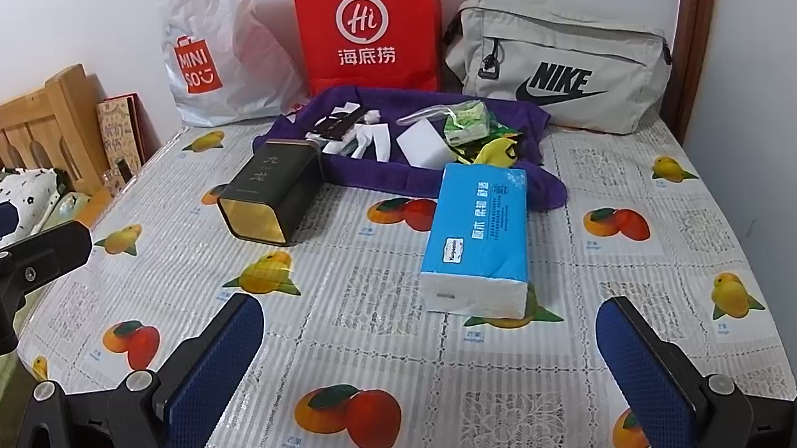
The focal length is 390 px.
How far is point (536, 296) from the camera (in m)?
0.349
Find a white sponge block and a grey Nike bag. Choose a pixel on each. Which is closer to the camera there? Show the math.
White sponge block: at (423, 146), depth: about 48.1 cm
Grey Nike bag: at (594, 73), depth: about 54.4 cm
Comparison: 48.1 < 54.4
Closer: white sponge block
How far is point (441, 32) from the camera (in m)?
0.655
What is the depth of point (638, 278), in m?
0.356
